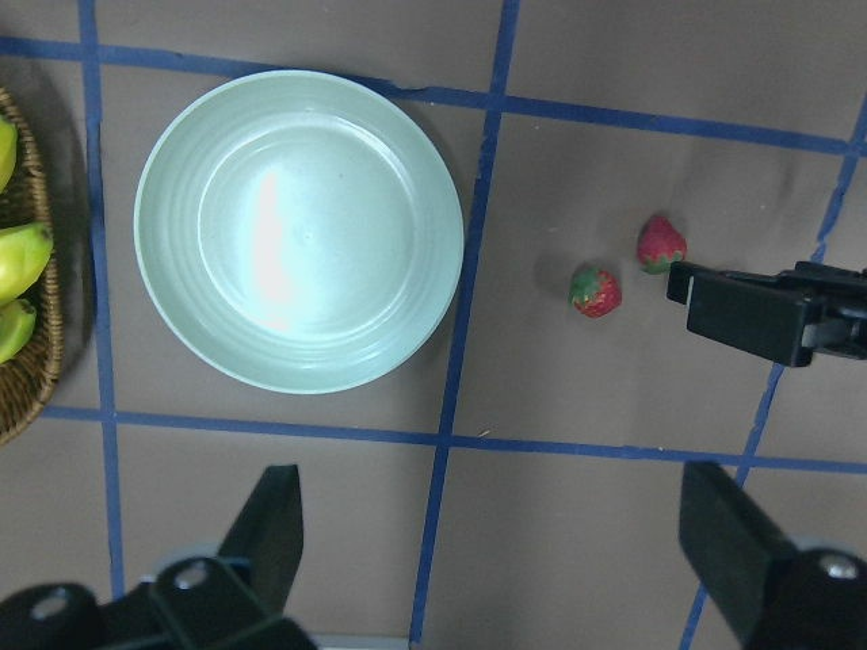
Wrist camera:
the red strawberry at x=660, y=243 approach depth from the fingertips = 25.8 centimeters
fingertip centering move for the red strawberry at x=660, y=243 = right by 12.0 centimeters; up by 3.8 centimeters
gripper tip distance to the plate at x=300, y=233 = 27.9 centimeters
